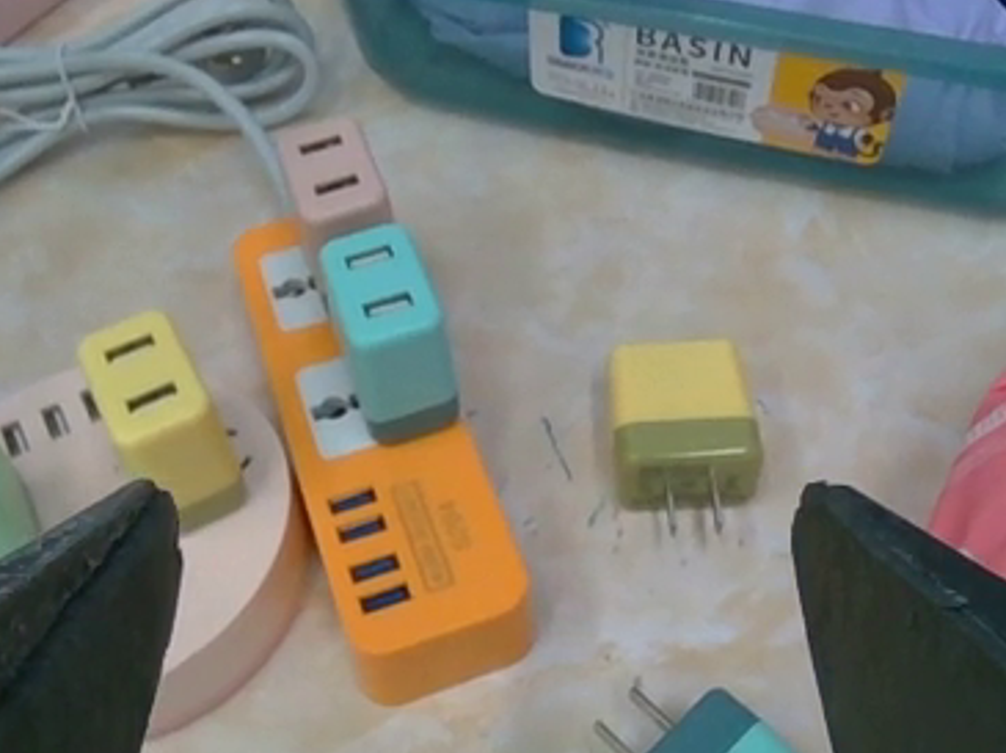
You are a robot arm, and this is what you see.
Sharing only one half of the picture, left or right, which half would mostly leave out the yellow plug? Left.
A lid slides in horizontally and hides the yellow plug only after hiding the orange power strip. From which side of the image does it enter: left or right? Left.
